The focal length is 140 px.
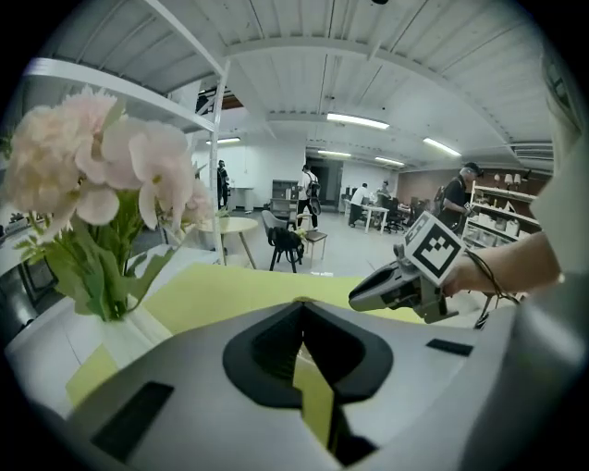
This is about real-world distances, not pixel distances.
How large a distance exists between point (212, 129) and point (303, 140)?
384.2cm

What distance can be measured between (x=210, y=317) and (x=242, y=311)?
85 millimetres

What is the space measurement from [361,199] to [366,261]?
243.4 cm

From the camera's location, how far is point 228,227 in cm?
116.7

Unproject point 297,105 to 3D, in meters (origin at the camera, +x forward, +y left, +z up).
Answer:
(2.261, -0.046, 2.695)

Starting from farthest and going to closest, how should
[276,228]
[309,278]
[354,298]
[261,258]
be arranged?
[261,258], [276,228], [309,278], [354,298]

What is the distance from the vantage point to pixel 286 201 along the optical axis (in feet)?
14.04

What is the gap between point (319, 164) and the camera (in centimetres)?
452.2

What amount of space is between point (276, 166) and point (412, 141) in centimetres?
387.9

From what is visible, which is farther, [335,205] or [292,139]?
[335,205]

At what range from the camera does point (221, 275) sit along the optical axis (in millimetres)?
462

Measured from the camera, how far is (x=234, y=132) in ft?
11.93

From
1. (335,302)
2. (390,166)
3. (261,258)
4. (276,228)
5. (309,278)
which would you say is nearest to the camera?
(335,302)

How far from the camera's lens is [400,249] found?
20.0cm

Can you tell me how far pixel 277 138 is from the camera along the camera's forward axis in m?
3.73

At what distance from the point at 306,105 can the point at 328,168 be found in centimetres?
252.2

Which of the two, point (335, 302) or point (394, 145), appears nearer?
point (335, 302)

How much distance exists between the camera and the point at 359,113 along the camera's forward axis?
223.6cm

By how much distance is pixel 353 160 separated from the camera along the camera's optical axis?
4487 millimetres

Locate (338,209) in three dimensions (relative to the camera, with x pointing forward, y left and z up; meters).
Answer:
(4.893, -1.611, 0.945)

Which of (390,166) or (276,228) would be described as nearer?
(276,228)

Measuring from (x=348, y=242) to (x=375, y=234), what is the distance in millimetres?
1347

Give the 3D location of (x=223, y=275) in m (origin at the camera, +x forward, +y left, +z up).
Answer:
(0.463, 0.256, -0.143)
